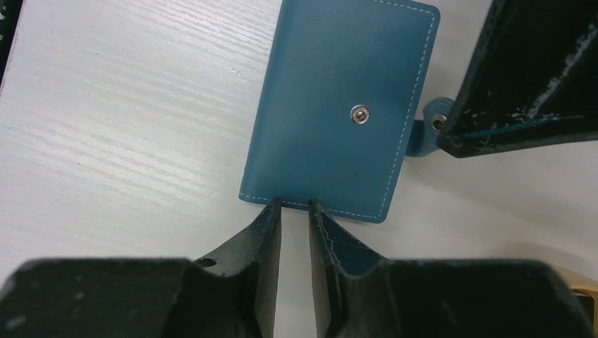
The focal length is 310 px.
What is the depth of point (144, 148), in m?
0.15
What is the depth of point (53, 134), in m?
0.14
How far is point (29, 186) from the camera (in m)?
0.15
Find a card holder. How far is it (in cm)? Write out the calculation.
Position in the image: (352, 45)
Edge pixels: (263, 86), (413, 120)
Span in the image = √((413 − 263)² + (120 − 86)²) = 154 px
Physical span ≈ 7.1 cm
Depth = focal length × physical span ÷ span in the image = 310 × 7.1 ÷ 154 = 14.3 cm
